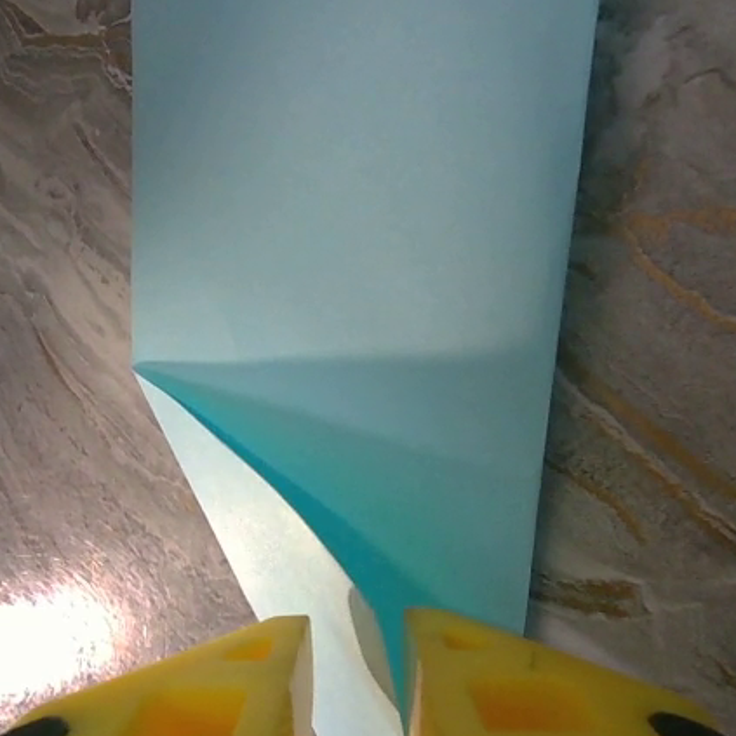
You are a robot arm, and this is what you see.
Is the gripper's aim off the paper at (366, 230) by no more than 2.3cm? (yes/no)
no
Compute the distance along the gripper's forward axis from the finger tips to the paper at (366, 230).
4.1cm
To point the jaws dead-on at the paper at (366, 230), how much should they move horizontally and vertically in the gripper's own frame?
0.2cm to the right / 4.8cm up
